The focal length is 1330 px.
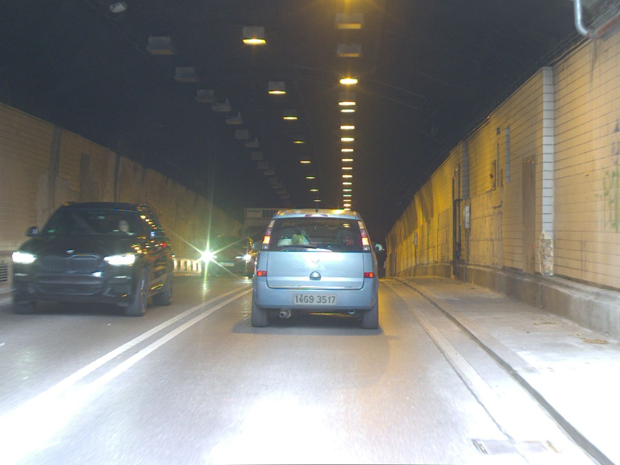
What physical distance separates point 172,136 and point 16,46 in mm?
19412

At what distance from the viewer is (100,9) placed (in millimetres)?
22832

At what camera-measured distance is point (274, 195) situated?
7667cm

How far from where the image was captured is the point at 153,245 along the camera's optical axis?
19670 mm

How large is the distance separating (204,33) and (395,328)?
11134 mm

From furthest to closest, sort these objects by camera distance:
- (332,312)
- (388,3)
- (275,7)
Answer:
(275,7) → (388,3) → (332,312)

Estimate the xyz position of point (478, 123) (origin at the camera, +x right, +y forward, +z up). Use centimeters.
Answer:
(424, 3325, 271)

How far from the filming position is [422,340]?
16.2 meters

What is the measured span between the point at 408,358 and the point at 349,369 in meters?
1.34

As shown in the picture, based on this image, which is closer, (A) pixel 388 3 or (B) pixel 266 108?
(A) pixel 388 3

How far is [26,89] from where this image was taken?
2713cm

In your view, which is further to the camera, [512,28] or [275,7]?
[275,7]

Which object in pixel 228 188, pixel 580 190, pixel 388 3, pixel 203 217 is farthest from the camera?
pixel 228 188

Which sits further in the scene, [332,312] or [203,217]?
[203,217]

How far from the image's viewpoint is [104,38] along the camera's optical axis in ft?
83.6

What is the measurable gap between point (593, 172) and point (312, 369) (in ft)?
21.1

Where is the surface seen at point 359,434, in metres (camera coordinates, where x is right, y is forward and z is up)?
(0.34, 9.17, -1.38)

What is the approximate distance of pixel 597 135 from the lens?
17.4m

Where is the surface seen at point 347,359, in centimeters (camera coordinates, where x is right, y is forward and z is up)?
(39, 1386, -131)

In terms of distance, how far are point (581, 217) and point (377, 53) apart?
1077 centimetres

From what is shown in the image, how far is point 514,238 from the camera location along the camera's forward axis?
25.6 metres

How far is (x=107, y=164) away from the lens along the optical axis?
36.3 meters

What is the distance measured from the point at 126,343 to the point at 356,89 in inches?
847
